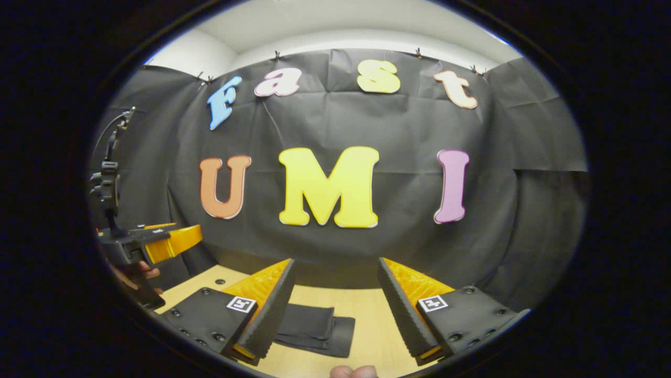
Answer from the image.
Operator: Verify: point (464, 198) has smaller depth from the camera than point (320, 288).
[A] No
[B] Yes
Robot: [B] Yes
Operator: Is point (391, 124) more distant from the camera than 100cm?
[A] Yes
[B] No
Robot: [B] No
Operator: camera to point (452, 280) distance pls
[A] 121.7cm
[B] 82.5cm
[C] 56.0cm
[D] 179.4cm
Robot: [C] 56.0cm
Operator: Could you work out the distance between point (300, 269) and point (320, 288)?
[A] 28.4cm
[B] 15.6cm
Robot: [B] 15.6cm
